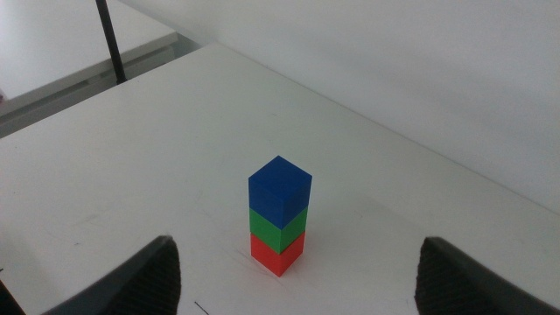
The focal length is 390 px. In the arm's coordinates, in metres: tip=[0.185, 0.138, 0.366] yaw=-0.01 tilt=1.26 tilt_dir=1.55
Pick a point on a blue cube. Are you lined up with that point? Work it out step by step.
Blue cube: pixel (281, 182)
Going straight down, the gripper lands: below the picture
Error right in the picture ≈ 0.003 m
Error up in the picture ≈ 0.247 m
Picture right, in the arm's axes = (cos(yaw), sin(yaw)) = (cos(-0.01), sin(-0.01)) = (1.000, -0.010)
Picture up, in the arm's axes = (-sin(yaw), cos(yaw)) = (0.010, 1.000)
Move = error right × picture right + error up × picture up = 0.003 × (1.000, -0.010) + 0.247 × (0.010, 1.000) = (0.005, 0.247) m
New position = tip + move = (0.185, 0.138) + (0.005, 0.247) = (0.190, 0.385) m
Length of the move = √(0.005² + 0.247²) = 0.247 m
Lined up (within 0.02 m)? 0.247 ≥ 0.02, so no
